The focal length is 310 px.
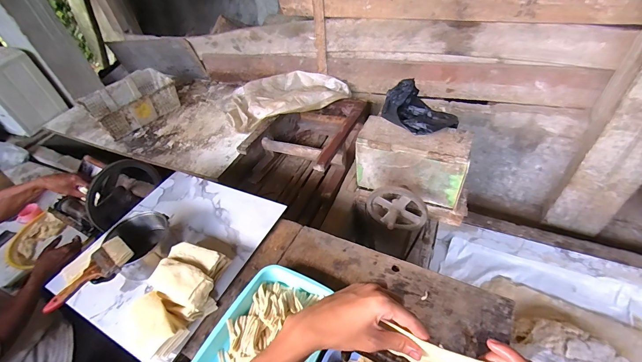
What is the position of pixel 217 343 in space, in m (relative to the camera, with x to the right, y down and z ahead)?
(-0.218, 0.343, 0.660)

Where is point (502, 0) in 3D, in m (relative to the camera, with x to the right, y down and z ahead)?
(0.752, -0.745, 1.293)

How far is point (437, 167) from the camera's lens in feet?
3.376

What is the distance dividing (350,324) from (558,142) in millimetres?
1679

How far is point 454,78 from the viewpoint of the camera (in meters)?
1.601

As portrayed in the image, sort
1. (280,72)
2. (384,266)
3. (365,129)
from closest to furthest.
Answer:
(384,266) → (365,129) → (280,72)

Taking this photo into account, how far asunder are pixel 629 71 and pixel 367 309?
1524 mm

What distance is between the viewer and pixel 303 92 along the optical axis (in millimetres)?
1632

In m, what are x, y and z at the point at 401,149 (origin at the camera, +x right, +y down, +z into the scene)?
(0.255, -0.099, 0.985)

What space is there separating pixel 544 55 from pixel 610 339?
1.228m

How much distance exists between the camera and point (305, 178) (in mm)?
1577

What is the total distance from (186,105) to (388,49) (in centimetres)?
127.2

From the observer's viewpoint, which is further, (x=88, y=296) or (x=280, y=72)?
(x=280, y=72)

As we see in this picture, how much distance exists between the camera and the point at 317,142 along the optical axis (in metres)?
1.801

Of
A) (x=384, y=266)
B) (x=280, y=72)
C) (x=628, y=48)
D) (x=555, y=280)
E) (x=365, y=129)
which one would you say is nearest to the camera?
(x=384, y=266)

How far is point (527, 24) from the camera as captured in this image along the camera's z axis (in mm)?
1319

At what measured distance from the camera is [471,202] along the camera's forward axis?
2.005 metres

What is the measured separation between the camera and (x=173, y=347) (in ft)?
2.141

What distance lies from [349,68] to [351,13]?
0.930 feet

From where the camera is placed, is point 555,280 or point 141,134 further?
point 141,134

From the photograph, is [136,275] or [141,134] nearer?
[136,275]

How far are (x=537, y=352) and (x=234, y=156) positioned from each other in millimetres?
1403

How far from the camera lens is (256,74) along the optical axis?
6.640 ft
